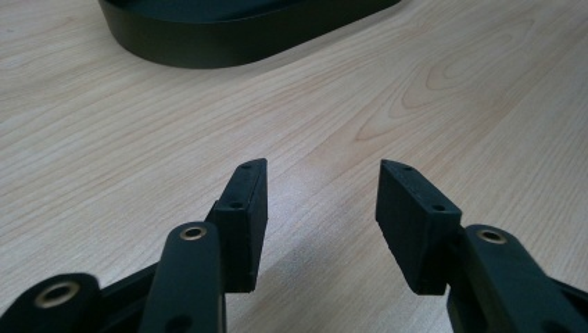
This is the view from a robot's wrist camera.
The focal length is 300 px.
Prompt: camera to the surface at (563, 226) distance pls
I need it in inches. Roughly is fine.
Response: ~6 in

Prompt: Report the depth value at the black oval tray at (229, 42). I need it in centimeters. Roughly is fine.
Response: ~19 cm

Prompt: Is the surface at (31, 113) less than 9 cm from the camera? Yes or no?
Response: no

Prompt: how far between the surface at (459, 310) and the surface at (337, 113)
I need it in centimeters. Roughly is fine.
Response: ~13 cm

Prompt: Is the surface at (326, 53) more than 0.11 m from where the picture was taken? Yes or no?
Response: yes

